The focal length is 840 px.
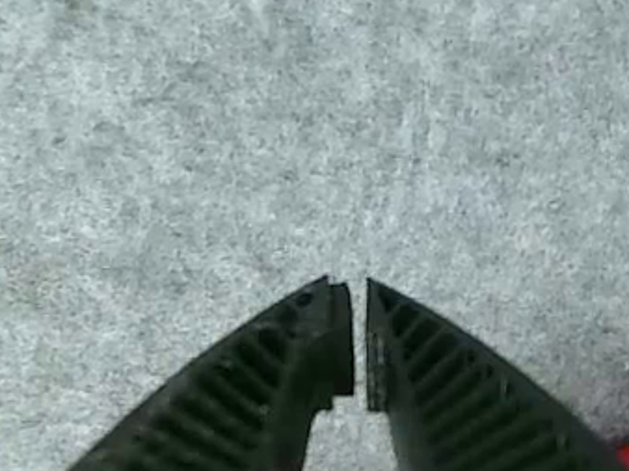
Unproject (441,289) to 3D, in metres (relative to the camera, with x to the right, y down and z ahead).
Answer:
(0.038, 0.016, 0.252)

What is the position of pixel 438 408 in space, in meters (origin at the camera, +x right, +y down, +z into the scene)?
(0.016, 0.022, 0.106)

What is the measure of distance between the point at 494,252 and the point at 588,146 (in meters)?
0.042

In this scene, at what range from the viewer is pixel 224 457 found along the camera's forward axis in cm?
9.8

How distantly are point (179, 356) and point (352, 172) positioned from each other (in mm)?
79

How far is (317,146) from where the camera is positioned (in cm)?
23.7

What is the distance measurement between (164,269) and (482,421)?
0.168 metres

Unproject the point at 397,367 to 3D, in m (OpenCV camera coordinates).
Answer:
(0.011, 0.018, 0.116)

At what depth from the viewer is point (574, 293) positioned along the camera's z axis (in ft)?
0.824

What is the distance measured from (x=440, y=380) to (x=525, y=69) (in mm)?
137

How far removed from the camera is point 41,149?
244 mm

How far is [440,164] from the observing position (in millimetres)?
237

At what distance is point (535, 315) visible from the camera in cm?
25.5

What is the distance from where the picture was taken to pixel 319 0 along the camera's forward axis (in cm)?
22.2

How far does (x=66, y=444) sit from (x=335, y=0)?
161 mm

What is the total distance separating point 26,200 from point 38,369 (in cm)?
5.4

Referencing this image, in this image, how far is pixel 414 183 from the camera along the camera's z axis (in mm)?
240

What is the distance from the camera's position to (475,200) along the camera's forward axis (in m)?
0.241

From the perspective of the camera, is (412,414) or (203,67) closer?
(412,414)

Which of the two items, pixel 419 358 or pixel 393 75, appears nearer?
pixel 419 358
